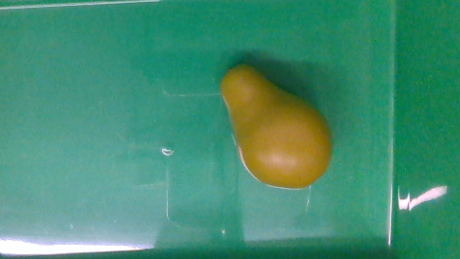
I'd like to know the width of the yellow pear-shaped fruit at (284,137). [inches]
3.2

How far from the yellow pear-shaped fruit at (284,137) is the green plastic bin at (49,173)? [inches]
7.5

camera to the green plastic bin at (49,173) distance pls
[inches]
18.2

